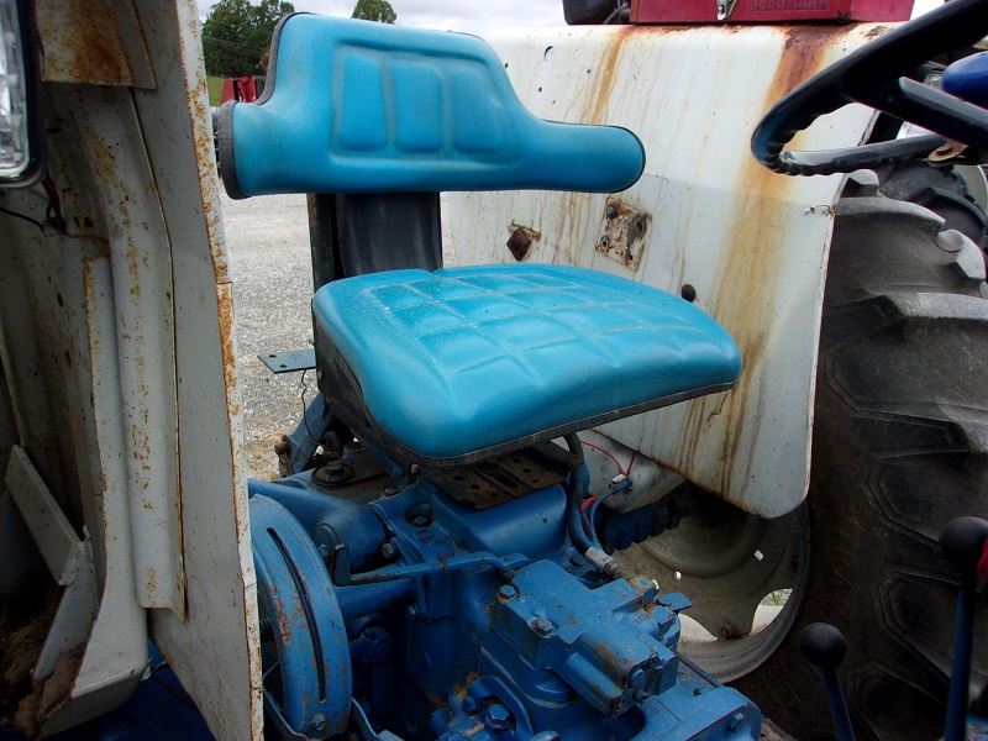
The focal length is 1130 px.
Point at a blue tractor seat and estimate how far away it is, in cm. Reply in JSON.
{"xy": [457, 319], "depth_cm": 129.3}
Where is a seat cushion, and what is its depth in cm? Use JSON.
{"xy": [516, 353], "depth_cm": 121.9}
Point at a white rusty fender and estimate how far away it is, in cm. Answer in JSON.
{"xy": [695, 221], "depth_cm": 150.8}
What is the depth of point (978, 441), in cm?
126.9
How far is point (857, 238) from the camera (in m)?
1.432
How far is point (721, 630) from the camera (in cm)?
168.2
